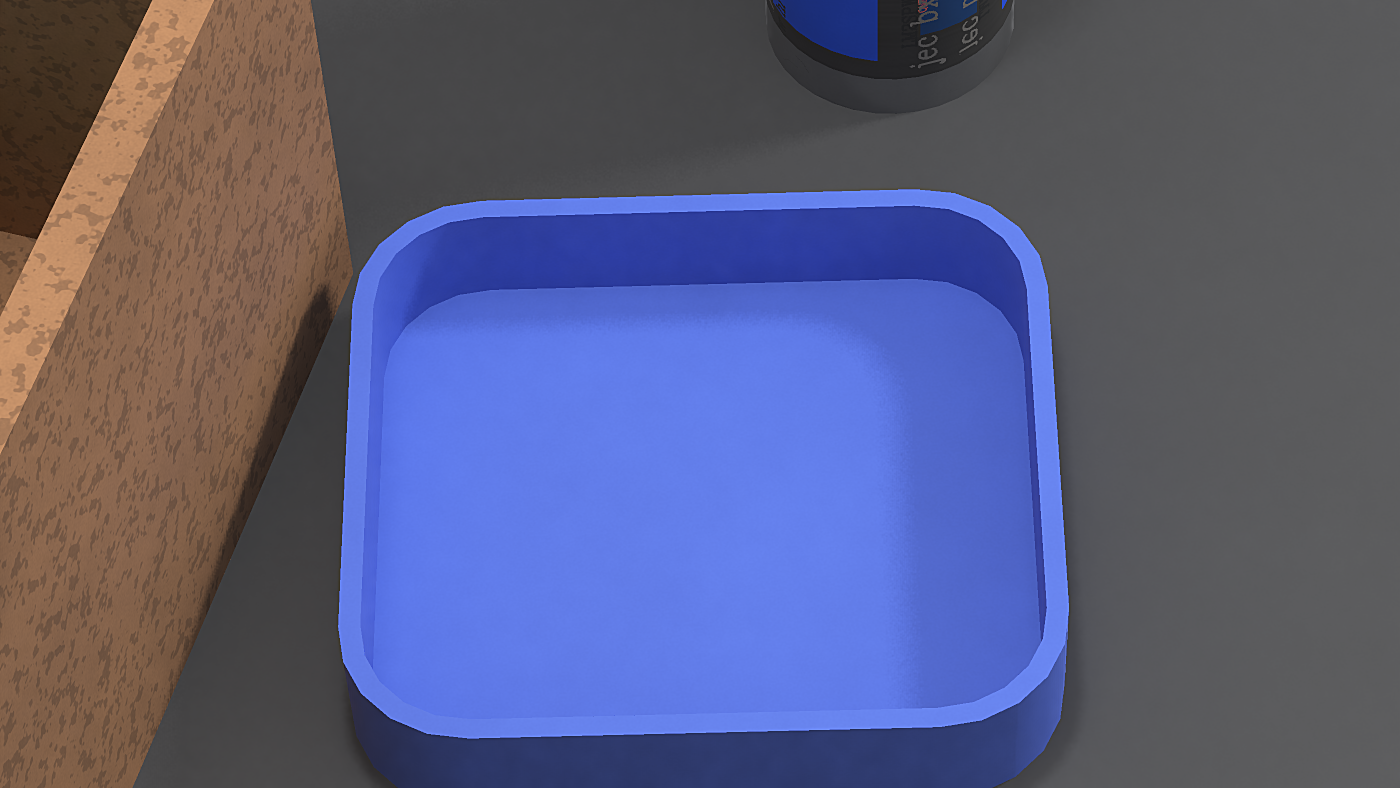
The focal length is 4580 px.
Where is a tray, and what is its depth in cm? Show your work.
Location: (704, 495)
Endpoints: (344, 488), (1060, 488)
Size in the image = 1060 - 344 = 716 px
Actual size ≈ 18.0 cm
Depth = focal length · actual size / size in the image = 4580 · 18.0 / 716 = 115.1 cm
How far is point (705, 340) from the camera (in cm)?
121.6
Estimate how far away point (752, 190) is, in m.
1.249
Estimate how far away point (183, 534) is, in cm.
114.0
